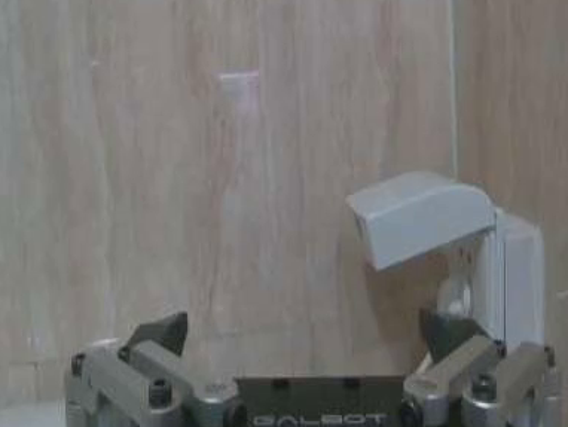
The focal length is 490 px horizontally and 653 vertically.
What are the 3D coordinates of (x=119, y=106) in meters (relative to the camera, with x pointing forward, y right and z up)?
(0.497, -0.172, 0.084)

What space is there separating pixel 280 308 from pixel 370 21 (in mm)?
257

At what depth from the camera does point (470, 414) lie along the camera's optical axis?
0.404 feet

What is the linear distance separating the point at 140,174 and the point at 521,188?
0.373m

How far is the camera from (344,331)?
528mm

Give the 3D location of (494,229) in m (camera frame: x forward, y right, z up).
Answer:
(0.398, 0.176, -0.010)

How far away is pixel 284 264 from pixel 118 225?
0.177 meters

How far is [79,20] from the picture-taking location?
1.615 ft

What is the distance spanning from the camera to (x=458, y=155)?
1.761ft

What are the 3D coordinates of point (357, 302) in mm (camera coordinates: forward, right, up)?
(529, 81, -73)

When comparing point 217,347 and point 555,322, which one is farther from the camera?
point 217,347

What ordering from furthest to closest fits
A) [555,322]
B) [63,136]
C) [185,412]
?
[63,136], [555,322], [185,412]

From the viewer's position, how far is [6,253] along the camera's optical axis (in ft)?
1.608

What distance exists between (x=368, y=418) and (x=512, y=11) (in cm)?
39.3

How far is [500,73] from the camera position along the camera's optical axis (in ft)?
1.474

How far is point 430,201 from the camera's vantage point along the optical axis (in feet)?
1.257

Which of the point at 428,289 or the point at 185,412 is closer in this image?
the point at 185,412

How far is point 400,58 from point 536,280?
228mm

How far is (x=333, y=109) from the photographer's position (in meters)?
0.521

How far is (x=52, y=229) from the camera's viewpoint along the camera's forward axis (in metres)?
0.494

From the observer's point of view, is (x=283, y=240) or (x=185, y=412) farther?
(x=283, y=240)

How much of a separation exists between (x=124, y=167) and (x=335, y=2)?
0.264 metres

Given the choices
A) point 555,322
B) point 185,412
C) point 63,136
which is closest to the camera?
point 185,412
